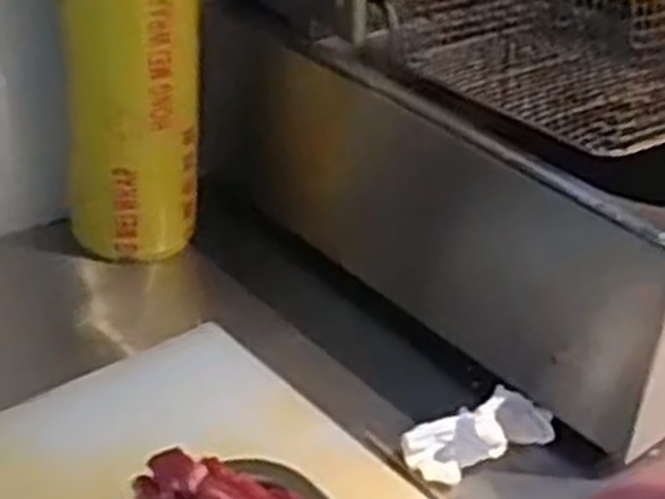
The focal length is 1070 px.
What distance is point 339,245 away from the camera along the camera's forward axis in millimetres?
854

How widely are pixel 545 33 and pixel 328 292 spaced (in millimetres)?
255

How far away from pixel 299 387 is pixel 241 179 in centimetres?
26.3

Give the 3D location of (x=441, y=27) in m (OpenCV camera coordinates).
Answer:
(0.072, -0.147, 0.702)

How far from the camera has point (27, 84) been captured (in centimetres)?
77.1

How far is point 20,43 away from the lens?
29.76 inches

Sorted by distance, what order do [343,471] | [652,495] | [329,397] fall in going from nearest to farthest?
[652,495], [343,471], [329,397]

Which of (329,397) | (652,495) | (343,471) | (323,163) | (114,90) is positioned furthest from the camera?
(323,163)

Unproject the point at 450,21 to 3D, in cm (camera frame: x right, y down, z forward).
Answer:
(7.7, -14.9, 69.5)

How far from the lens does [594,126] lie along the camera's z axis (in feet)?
2.069

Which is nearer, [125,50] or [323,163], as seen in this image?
[125,50]

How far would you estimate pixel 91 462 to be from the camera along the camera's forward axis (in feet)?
1.900

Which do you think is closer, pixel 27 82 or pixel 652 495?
pixel 652 495

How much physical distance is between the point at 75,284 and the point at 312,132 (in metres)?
0.227

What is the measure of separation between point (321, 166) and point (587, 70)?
278mm

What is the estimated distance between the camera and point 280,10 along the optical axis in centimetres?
77.5

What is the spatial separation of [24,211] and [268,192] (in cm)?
18.9

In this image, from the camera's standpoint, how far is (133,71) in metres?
0.709

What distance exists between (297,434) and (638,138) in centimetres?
26.5

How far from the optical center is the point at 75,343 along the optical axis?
2.903 ft

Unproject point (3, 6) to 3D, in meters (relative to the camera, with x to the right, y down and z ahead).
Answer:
(-0.221, -0.164, 0.739)

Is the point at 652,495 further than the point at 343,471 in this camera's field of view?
No

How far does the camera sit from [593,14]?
0.612m
